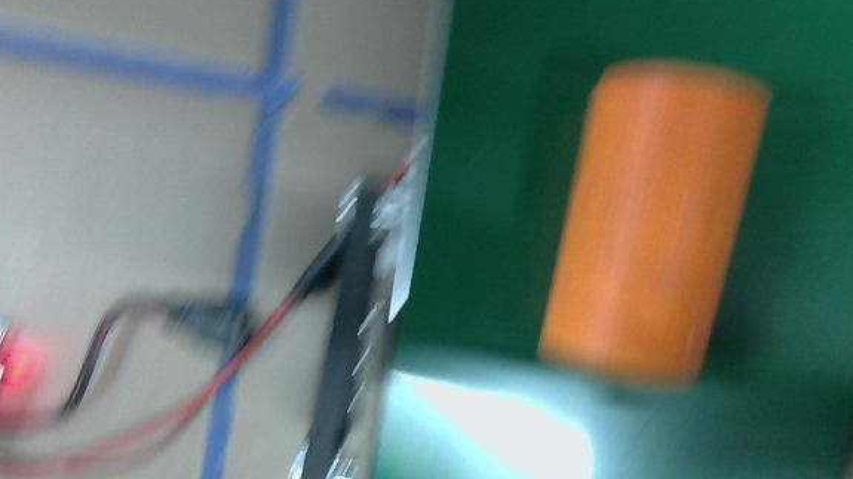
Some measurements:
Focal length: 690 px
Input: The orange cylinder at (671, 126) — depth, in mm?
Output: about 187 mm
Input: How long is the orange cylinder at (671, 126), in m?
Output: about 0.096 m
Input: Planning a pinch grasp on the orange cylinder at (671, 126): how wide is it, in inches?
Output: about 1.9 in
